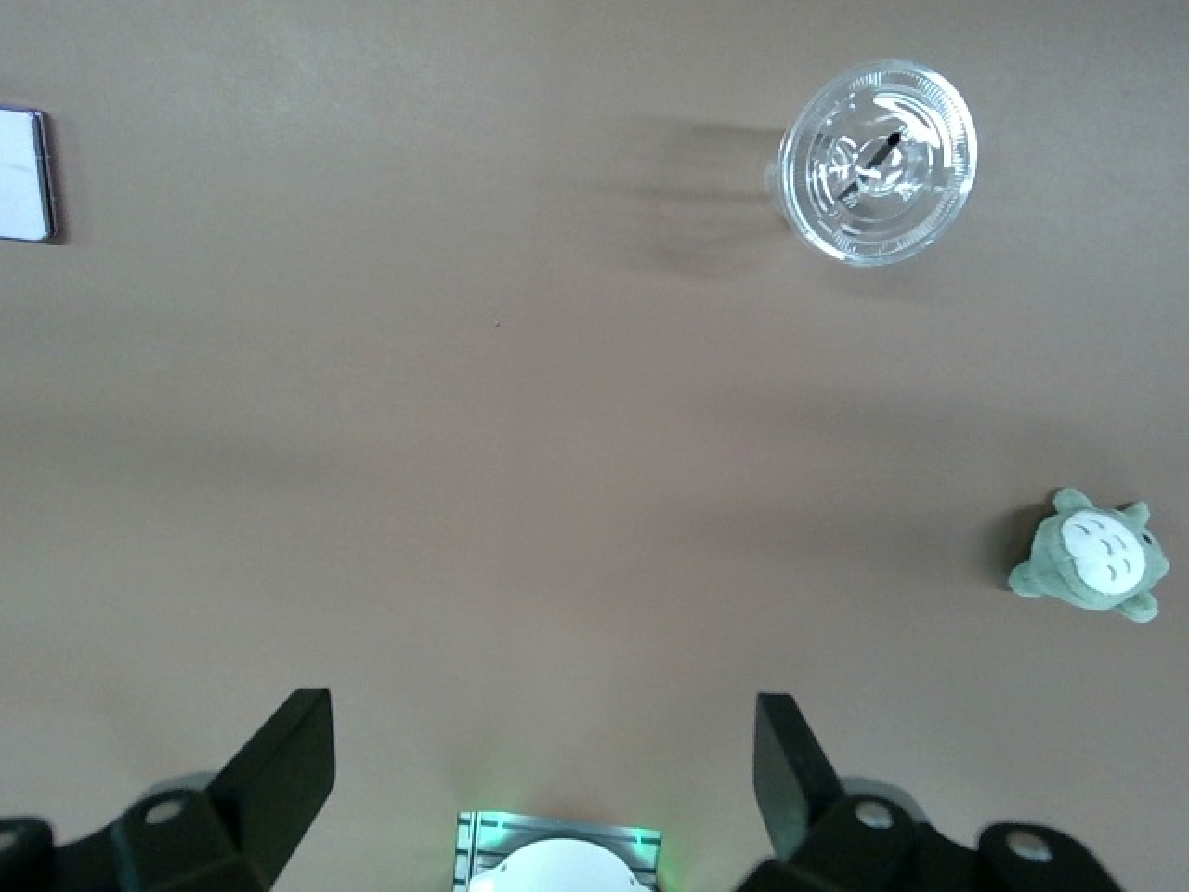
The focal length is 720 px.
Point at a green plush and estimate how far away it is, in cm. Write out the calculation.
Pixel: (1097, 556)
Opposite edges: (1081, 607), (1103, 509)
Span in the image = √((1103 - 1081)² + (607 - 509)²) = 100 px
Physical span ≈ 7.6 cm
Distance = focal length × physical span / span in the image = 720 × 7.6 / 100 = 54.7 cm
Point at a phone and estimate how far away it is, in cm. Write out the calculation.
Pixel: (34, 184)
Opposite edges: (28, 110), (28, 240)
Span in the image = 240 - 110 = 130 px
Physical span ≈ 8.6 cm
Distance = focal length × physical span / span in the image = 720 × 8.6 / 130 = 47.6 cm
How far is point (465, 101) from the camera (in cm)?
48.7
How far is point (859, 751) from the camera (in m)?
0.65
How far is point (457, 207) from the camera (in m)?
0.51
